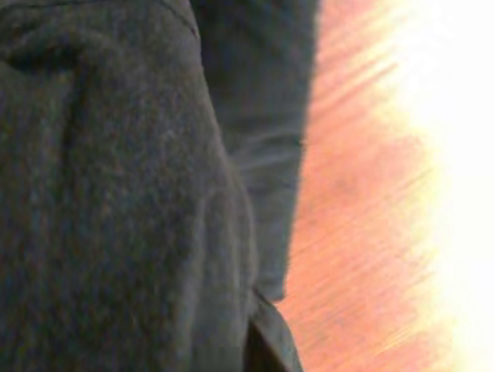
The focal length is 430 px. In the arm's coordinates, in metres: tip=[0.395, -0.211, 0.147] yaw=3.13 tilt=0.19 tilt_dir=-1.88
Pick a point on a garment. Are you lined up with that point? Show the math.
Garment: pixel (53, 264)
Where the gripper would land: (181, 146)
Offset right in the image ≈ -0.021 m
Offset up in the image ≈ 0.027 m (as if seen from straight overhead; perspective puts the point's pixel below the landing spot)
Image right, in the arm's axes = (cos(yaw), sin(yaw)) = (cos(3.13), sin(3.13)) = (-1.000, 0.012)
Image up, in the arm's axes = (-sin(yaw), cos(yaw)) = (-0.012, -1.000)
Move = offset right × image right + offset up × image up = -0.021 × (-1.000, 0.012) + 0.027 × (-0.012, -1.000) = (0.021, -0.027) m
Target = tip + move = (0.395, -0.211) + (0.021, -0.027) = (0.416, -0.238) m
Distance to move = √(0.021² + (-0.027)²) = 0.034 m
Lined up (within 0.02 m)? 0.034 ≥ 0.02, so no
